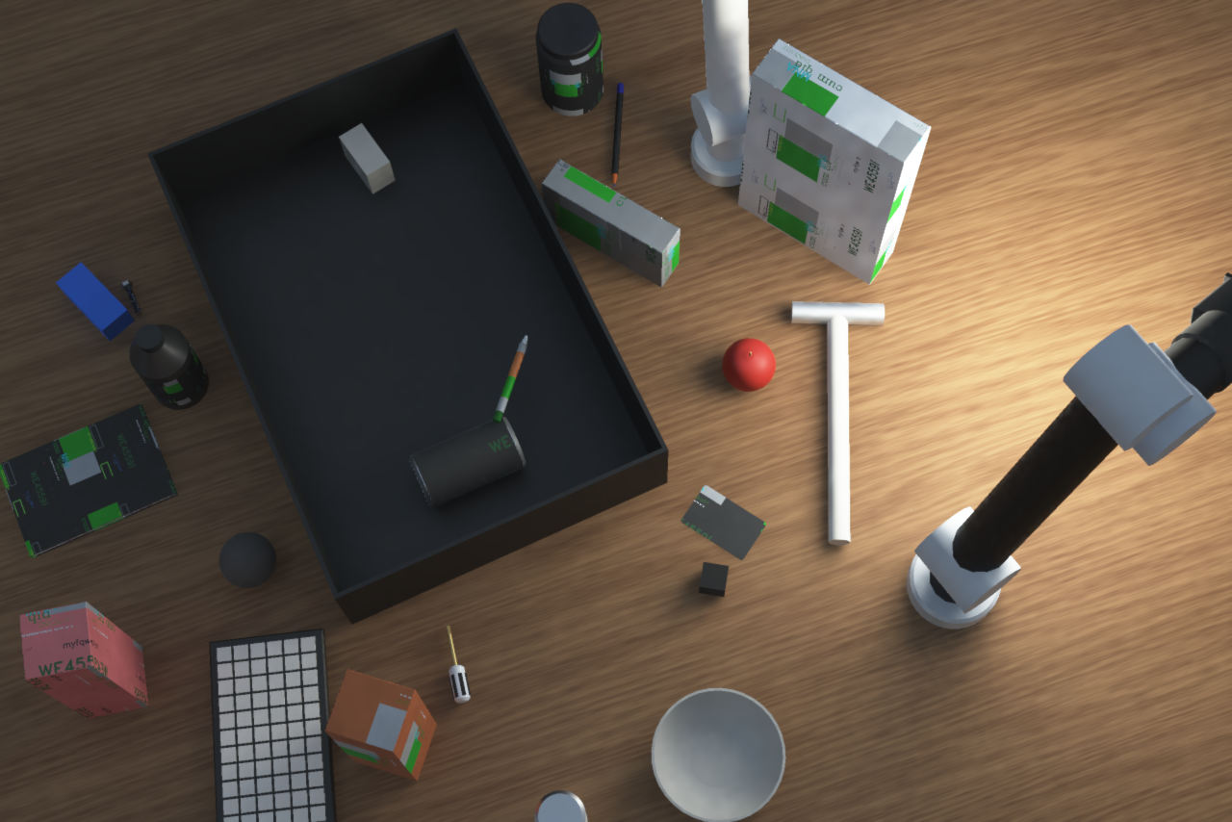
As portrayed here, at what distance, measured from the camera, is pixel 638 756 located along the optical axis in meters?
1.980

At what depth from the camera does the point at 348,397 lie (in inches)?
83.83

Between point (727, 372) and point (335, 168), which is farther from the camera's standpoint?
point (335, 168)

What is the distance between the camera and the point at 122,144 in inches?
88.77

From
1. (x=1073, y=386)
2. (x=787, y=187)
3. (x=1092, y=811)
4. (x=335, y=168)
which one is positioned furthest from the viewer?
(x=335, y=168)

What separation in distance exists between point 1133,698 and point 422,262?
0.981m

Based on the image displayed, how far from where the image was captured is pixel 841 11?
7.560 feet

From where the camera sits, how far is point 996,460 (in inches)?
82.35

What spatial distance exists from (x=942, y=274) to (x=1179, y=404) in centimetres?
61.1

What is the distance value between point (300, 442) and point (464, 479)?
0.717 feet

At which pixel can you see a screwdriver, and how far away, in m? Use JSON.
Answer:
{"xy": [457, 676], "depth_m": 1.996}

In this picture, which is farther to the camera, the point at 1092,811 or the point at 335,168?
the point at 335,168

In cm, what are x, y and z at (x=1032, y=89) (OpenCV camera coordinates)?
(52.9, -40.8, 226.0)

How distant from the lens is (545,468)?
6.872 feet

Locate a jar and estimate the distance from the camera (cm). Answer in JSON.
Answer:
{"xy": [570, 59], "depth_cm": 212.9}

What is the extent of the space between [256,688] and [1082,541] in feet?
3.144

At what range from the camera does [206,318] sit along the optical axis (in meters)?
2.171

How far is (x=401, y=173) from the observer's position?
2231 millimetres

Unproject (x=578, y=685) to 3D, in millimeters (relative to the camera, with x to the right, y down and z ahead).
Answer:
(-42, 310, 2009)
